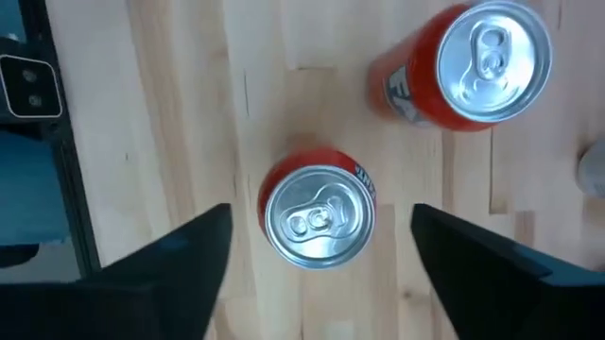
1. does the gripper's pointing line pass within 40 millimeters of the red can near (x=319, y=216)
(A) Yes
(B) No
(A) Yes
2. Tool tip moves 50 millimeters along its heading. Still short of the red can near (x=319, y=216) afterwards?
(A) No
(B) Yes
(A) No
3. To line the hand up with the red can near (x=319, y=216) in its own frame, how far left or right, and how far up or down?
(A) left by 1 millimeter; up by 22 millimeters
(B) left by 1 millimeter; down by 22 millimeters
(B) left by 1 millimeter; down by 22 millimeters
